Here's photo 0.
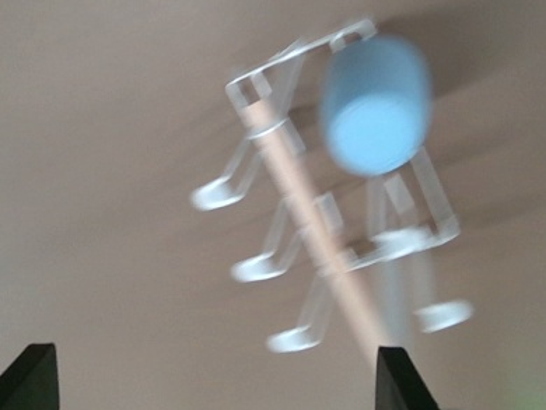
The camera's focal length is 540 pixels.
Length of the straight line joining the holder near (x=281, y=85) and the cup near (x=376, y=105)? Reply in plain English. The distance of the holder near (x=281, y=85) from the cup near (x=376, y=105) is about 18.2 centimetres.
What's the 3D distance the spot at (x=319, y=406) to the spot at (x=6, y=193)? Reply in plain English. Measured in 3D, the distance from the spot at (x=319, y=406) to the spot at (x=6, y=193) is 46.2 centimetres.
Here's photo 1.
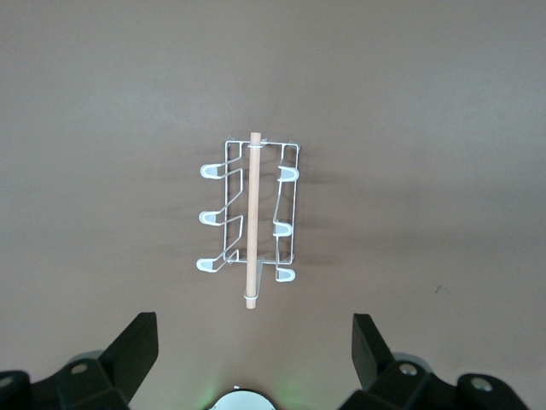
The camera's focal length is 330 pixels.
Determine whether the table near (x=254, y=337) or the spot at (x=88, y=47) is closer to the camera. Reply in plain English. Of the table near (x=254, y=337) and the spot at (x=88, y=47), the shallower in depth is the spot at (x=88, y=47).
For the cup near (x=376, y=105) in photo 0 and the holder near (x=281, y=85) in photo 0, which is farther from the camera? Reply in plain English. Of the two, the cup near (x=376, y=105) in photo 0 and the holder near (x=281, y=85) in photo 0, the farther is the holder.
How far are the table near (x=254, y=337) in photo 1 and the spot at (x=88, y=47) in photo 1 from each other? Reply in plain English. The 3D distance between the table near (x=254, y=337) in photo 1 and the spot at (x=88, y=47) in photo 1 comes to 63.2 centimetres.
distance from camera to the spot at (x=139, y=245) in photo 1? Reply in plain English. The spot at (x=139, y=245) in photo 1 is at a depth of 65.3 centimetres.
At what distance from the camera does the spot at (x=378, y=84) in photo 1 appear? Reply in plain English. Looking through the camera, the spot at (x=378, y=84) in photo 1 is about 58.2 centimetres away.
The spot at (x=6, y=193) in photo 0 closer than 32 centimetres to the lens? No
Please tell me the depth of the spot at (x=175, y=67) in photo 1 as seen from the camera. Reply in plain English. From the look of it, the spot at (x=175, y=67) in photo 1 is 58.5 centimetres from the camera.
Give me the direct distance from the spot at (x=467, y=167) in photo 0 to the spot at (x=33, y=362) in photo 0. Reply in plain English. The straight-line distance between the spot at (x=467, y=167) in photo 0 and the spot at (x=33, y=362) in photo 0 is 44.8 centimetres.
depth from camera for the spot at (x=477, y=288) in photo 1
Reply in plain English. The spot at (x=477, y=288) in photo 1 sits 65.5 centimetres from the camera.
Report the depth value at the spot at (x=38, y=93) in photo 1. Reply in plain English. The depth at the spot at (x=38, y=93) in photo 1 is 59.8 centimetres.
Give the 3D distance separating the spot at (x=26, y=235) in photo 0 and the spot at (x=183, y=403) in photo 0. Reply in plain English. Going straight from the spot at (x=26, y=235) in photo 0 to the spot at (x=183, y=403) in photo 0 covers 30.7 centimetres.
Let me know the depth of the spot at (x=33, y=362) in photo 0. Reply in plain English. The depth at the spot at (x=33, y=362) in photo 0 is 13.5 centimetres.
